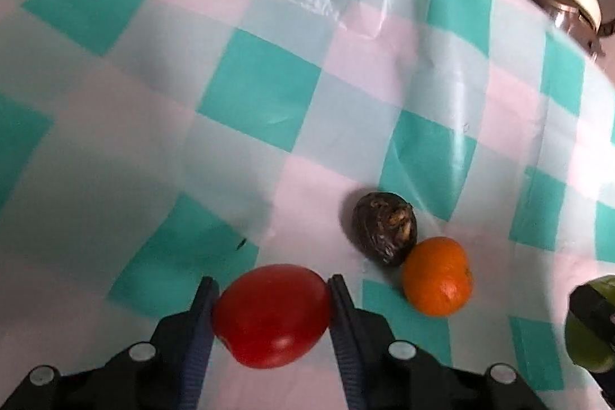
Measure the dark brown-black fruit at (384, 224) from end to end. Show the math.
Real size ≈ 4.0 cm
Endpoints: (384, 192), (384, 265)
Size in pixels = 265 - 192 = 73 px
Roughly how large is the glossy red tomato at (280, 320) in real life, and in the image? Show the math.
Real size ≈ 3.1 cm
Endpoints: (242, 275), (306, 352)
Size in pixels = √((306 - 242)² + (352 - 275)²) = 100 px
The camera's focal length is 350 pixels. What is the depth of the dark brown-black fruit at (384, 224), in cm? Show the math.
Distance = focal length · real size / size in pixels = 350 · 4.0 / 73 = 19.2 cm
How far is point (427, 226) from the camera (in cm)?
20.5
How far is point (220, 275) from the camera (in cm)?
15.3
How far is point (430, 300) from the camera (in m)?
0.157
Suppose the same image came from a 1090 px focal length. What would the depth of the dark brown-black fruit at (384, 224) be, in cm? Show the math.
Distance = focal length · real size / size in pixels = 1090 · 4.0 / 73 = 59.7 cm
